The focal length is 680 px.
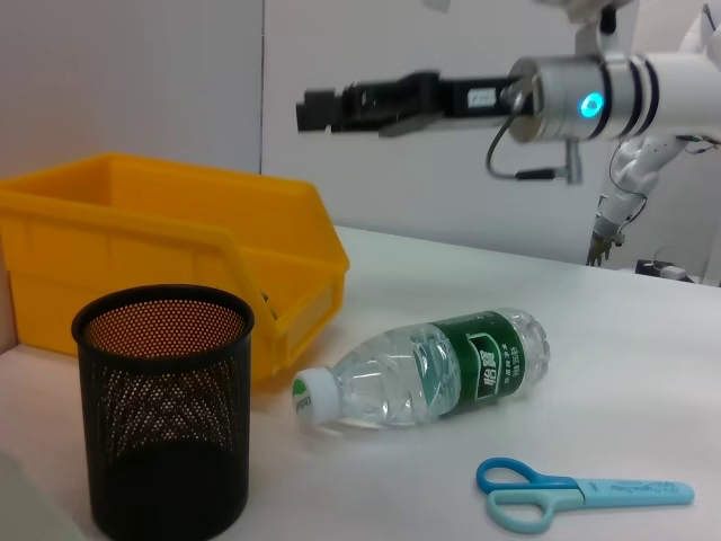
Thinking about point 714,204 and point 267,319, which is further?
point 714,204

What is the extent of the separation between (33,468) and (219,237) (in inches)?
6.38

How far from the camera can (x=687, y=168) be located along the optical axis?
86.20 inches

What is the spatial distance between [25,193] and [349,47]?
1.362 feet

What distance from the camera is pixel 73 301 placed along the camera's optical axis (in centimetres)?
46.8

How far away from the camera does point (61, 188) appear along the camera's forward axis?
51.5 centimetres

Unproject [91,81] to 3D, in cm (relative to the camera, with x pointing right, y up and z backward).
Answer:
(-20.2, 14.9, -53.7)

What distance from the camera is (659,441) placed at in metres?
0.45

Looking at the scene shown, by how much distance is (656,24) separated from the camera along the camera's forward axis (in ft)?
7.34

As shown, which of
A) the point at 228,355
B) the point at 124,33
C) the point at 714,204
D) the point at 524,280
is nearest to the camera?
the point at 228,355

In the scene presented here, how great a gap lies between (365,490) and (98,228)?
22.9 cm

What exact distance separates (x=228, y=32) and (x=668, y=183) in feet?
6.17

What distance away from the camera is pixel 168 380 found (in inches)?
11.65

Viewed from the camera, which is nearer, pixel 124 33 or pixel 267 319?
pixel 267 319

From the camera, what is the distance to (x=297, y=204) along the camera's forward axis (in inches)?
20.74

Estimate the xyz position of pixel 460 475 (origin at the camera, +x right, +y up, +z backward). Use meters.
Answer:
(0.062, -0.116, -0.397)

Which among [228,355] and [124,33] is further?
[124,33]

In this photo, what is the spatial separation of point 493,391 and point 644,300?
305 mm

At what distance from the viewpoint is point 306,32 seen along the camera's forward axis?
2.549 feet

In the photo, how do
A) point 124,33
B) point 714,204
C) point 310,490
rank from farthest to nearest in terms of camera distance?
1. point 714,204
2. point 124,33
3. point 310,490

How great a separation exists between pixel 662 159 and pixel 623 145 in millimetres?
183

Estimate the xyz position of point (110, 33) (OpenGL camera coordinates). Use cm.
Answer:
(-19.2, 19.1, -54.9)

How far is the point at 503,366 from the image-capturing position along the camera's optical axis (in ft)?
1.44
